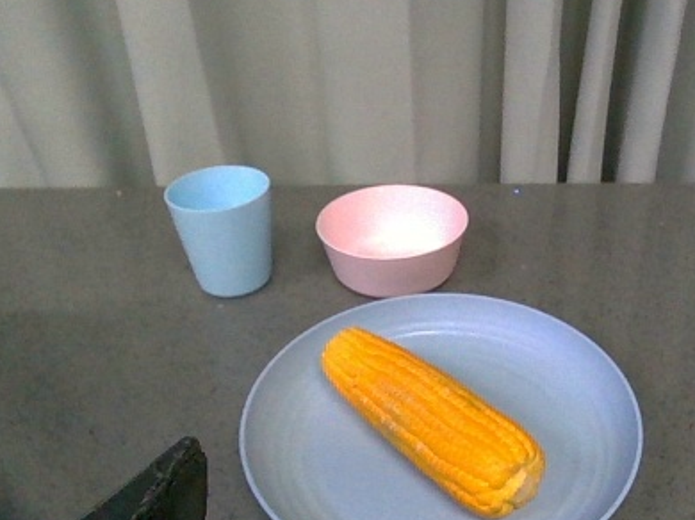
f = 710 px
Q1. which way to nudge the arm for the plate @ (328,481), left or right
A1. Left

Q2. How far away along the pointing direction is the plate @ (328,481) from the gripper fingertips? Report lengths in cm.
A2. Approx. 20.5 cm

